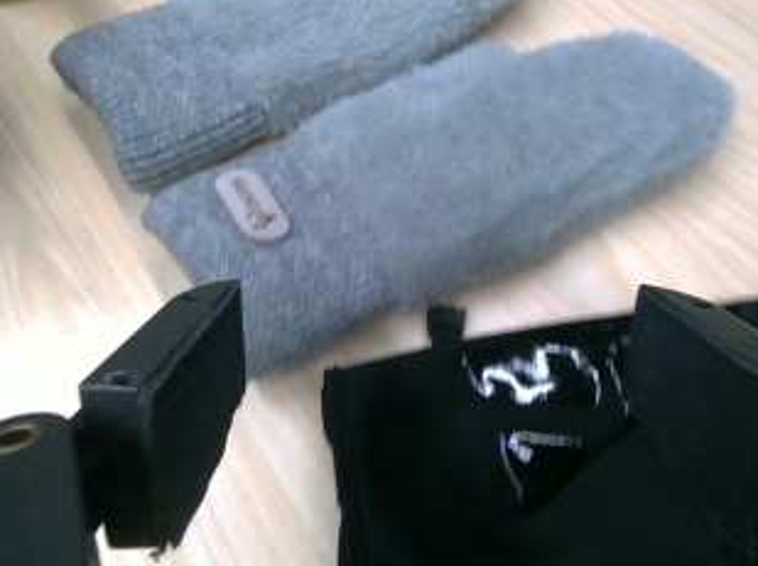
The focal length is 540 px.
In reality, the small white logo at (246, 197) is 0.6 inches wide.
